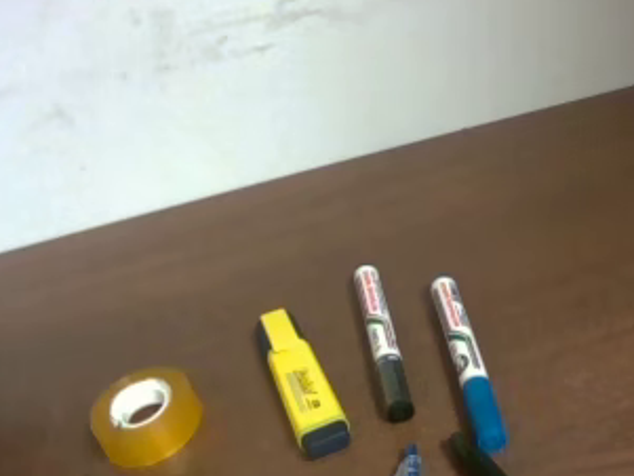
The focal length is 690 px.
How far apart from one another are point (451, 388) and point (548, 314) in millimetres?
81

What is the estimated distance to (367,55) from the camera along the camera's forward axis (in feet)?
1.984

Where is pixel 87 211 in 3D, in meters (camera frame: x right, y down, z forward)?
(-0.191, -0.021, 0.622)

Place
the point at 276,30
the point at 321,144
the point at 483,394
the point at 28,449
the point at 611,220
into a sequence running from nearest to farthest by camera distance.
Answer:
the point at 483,394, the point at 28,449, the point at 611,220, the point at 276,30, the point at 321,144

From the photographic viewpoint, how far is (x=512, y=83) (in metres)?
0.641

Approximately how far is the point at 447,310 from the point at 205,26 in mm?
321

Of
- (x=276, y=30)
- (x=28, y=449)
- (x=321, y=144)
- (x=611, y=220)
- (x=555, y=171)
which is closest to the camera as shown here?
(x=28, y=449)

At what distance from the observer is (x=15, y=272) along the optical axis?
58.3cm

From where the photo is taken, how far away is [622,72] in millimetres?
659

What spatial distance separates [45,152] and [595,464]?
1.597 feet

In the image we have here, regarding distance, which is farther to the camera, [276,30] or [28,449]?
[276,30]

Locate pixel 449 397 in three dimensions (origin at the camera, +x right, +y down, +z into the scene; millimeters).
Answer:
(70, 83, 347)

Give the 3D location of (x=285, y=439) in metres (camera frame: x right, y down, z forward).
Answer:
(-0.015, 0.102, 0.349)

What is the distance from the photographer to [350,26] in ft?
1.937

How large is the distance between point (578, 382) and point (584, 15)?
42.3 cm

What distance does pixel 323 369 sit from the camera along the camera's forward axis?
390 mm

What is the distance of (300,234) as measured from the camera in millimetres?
538

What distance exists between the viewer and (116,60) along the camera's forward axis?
569 mm

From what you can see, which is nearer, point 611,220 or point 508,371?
point 508,371

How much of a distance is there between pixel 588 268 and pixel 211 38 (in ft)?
1.144

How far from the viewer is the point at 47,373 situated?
450 millimetres

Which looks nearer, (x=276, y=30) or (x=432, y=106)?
(x=276, y=30)

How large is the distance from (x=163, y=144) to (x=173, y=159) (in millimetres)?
15
